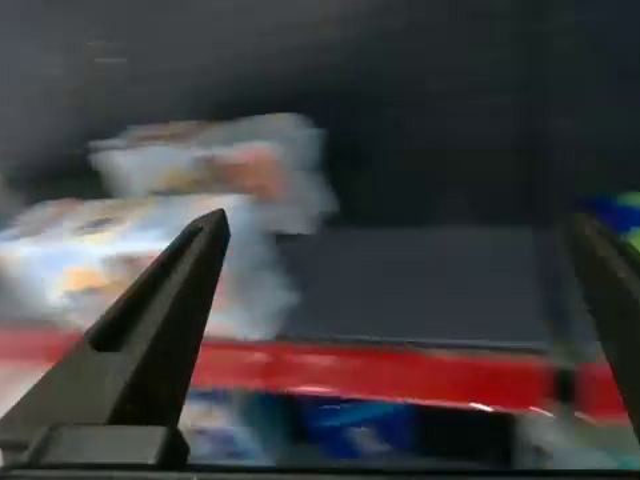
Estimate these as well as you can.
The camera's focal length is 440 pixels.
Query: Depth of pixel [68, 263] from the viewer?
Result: 0.346 metres, roughly.
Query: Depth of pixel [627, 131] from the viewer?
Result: 0.435 metres, roughly.
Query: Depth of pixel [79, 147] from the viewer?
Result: 0.702 metres, roughly.
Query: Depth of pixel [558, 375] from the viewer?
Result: 0.272 metres, roughly.
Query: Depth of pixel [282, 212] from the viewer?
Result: 0.430 metres, roughly.
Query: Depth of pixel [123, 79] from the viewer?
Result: 0.592 metres, roughly.
